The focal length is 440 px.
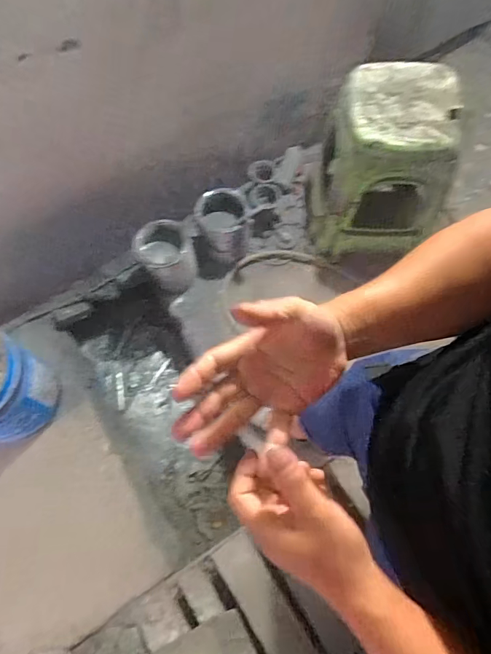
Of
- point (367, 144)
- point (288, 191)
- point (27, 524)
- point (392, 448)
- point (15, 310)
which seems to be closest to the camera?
point (392, 448)

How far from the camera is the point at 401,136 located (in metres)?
1.121

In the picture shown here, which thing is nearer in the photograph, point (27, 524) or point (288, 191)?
point (27, 524)

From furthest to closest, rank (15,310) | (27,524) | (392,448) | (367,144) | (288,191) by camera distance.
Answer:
(288,191) > (15,310) > (27,524) > (367,144) > (392,448)

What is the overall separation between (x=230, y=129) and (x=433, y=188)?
70.5 centimetres

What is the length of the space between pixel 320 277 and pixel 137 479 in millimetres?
934

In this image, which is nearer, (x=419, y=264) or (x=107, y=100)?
(x=419, y=264)

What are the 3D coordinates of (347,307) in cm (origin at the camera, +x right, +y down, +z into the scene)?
(9.1, -1.7, 39.5)

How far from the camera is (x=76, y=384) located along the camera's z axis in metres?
1.508

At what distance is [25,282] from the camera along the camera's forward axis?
1459 millimetres

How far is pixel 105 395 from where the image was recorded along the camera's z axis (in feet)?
5.372

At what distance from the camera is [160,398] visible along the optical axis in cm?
168.4

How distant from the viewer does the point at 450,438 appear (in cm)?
34.4

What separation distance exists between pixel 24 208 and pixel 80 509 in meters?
0.939

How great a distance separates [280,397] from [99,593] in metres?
1.336

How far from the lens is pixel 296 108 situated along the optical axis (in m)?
1.642

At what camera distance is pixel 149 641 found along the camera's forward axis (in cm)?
122.0

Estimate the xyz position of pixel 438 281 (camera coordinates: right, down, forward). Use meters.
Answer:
(0.175, -0.041, 0.399)

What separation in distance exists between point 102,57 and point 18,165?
0.340 metres

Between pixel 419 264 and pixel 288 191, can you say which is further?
pixel 288 191

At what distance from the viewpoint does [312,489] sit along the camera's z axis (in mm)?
331

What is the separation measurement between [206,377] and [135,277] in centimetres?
131.8

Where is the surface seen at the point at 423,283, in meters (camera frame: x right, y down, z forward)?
(0.162, -0.039, 0.402)
